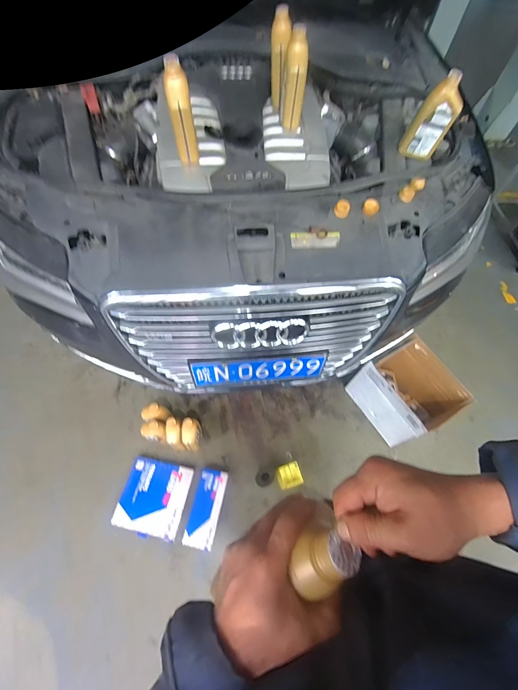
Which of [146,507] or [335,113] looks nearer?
[335,113]

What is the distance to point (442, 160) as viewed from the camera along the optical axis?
1024 mm

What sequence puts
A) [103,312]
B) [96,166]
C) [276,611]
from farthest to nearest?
[96,166]
[103,312]
[276,611]

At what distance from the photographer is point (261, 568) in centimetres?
27.2

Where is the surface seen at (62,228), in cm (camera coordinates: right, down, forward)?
(-51.3, -30.6, 80.0)

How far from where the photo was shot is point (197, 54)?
1.095 meters

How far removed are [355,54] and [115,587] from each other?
219.7cm

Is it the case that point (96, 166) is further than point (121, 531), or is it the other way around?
point (121, 531)

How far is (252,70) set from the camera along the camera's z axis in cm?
106.3

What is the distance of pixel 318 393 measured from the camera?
149.4 cm

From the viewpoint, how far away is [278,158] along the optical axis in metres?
0.934

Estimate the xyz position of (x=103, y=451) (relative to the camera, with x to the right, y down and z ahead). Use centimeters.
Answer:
(-68.6, 47.0, 134.7)

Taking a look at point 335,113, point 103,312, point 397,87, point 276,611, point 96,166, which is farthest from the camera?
point 397,87

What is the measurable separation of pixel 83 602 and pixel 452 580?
1.372 metres

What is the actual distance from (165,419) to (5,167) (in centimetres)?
96.8

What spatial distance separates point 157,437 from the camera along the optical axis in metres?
1.263

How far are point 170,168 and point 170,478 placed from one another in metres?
1.144

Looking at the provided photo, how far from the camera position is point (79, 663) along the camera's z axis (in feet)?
3.328

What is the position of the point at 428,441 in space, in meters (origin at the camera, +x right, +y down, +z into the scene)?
(0.787, 0.449, 1.418)

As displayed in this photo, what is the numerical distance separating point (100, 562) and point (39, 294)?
1.011 meters

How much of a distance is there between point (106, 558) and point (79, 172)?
1.356 metres

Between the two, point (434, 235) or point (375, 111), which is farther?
point (375, 111)

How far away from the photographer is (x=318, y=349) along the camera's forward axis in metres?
0.964
